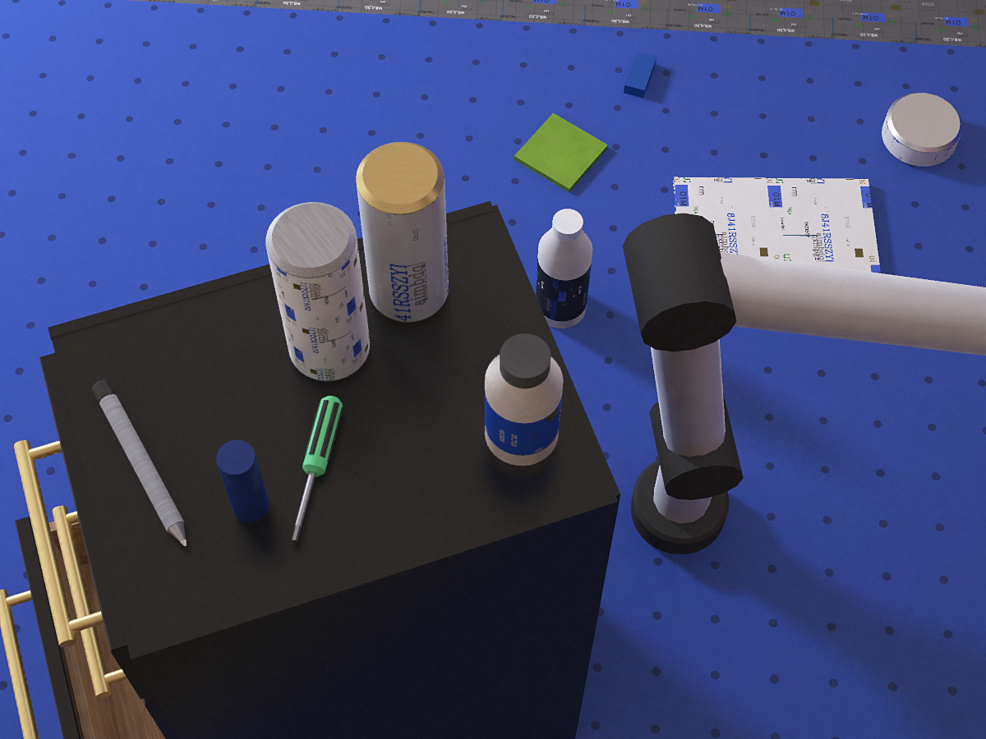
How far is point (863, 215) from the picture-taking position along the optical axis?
1741 mm

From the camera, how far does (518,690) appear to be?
1259 mm

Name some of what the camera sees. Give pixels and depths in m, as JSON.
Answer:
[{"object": "can", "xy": [320, 290], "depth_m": 0.922}]

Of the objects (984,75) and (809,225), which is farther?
(984,75)

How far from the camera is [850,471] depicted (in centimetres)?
160.1

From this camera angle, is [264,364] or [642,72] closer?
[264,364]

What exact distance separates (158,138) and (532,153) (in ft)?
1.404

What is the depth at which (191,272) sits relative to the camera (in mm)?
1712

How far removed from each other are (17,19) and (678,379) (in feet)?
3.401

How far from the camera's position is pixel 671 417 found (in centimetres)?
134.4

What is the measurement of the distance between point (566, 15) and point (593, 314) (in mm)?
1317

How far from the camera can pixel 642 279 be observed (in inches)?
45.94

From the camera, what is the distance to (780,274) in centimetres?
119.0

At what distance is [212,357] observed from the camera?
1.032 meters

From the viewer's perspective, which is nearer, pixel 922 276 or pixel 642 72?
pixel 922 276

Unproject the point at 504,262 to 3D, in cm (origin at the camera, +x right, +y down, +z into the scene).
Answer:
(0.8, -7.3, 106.9)

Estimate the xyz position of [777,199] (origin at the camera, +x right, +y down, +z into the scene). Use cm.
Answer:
(31.7, -19.0, 175.1)

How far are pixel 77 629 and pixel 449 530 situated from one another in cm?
24.8
